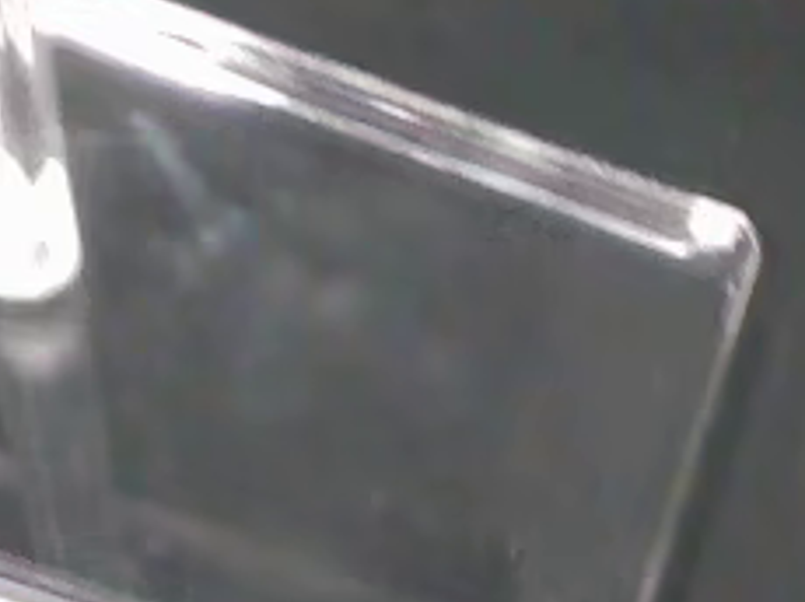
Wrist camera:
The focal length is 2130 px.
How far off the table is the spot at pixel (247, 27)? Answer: 0 mm
